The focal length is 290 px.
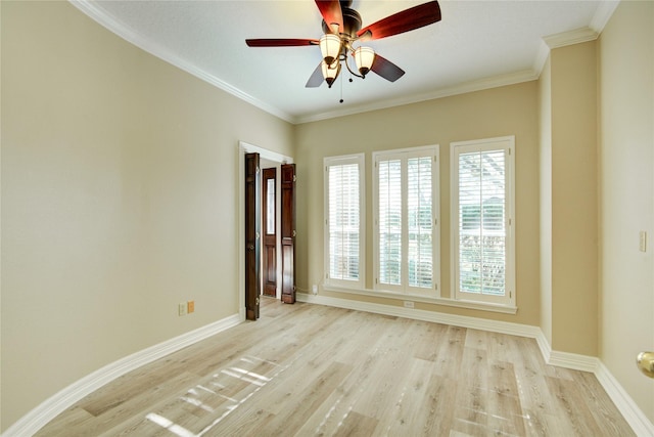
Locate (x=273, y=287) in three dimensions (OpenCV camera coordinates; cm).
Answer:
(-90, 115, 489)

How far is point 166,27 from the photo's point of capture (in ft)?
8.02

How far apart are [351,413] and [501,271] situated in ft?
7.87

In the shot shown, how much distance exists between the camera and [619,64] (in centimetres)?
208

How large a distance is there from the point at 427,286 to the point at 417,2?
2.99 metres

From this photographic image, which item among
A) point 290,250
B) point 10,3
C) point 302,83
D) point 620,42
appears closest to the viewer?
point 10,3

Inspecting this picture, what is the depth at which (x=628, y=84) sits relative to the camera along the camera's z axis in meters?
1.96

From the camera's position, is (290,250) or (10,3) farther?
(290,250)

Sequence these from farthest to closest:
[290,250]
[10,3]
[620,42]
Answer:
1. [290,250]
2. [620,42]
3. [10,3]

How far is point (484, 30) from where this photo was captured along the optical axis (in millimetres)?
2492

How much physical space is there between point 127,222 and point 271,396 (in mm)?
1846

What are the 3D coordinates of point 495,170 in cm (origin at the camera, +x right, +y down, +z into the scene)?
(194, -55, 337)

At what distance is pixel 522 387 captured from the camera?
225 cm

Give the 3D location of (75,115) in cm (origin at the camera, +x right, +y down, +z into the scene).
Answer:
(-183, -75, 212)

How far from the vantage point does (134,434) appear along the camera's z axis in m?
1.76

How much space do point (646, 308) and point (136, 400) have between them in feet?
11.1

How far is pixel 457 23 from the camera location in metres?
2.40

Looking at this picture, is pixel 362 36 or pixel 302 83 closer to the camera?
pixel 362 36

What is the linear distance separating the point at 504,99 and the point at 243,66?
2930 millimetres

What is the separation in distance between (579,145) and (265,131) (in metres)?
3.52

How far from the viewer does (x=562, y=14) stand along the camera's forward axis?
90.0 inches

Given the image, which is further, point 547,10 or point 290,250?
point 290,250

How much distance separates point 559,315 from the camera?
258 cm
